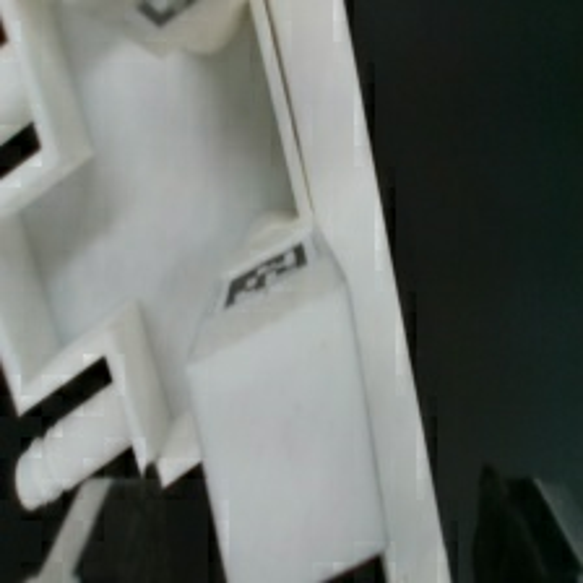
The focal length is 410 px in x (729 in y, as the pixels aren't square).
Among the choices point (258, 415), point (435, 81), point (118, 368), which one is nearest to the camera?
point (258, 415)

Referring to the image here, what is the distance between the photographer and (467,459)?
0.174 metres

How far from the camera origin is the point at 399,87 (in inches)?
6.03

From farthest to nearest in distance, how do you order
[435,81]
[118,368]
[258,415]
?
[435,81]
[118,368]
[258,415]

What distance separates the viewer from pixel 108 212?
0.152 metres

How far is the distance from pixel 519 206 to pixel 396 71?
5.8 centimetres

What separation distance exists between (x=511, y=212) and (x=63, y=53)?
16.8cm

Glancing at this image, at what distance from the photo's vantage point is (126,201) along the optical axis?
0.497 feet

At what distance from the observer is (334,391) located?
73 millimetres

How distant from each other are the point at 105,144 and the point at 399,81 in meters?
0.108

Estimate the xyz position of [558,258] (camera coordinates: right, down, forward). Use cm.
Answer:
(10.5, -0.6, 16.5)

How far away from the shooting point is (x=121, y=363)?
134mm

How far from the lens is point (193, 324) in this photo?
15.9 centimetres

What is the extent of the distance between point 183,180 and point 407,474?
0.099 m

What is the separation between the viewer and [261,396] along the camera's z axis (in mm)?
72

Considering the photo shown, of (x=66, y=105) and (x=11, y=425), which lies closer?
(x=66, y=105)

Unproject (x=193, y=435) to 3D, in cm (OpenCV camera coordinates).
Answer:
(-3.5, 2.9, 14.3)

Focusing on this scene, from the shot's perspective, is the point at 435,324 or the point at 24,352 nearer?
the point at 24,352

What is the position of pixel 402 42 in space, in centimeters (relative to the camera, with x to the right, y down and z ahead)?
(3.9, -5.0, 15.1)

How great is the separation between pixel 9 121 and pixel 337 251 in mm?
108

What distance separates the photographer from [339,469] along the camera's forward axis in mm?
75

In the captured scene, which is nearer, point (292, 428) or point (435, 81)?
point (292, 428)

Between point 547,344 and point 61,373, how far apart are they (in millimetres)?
183
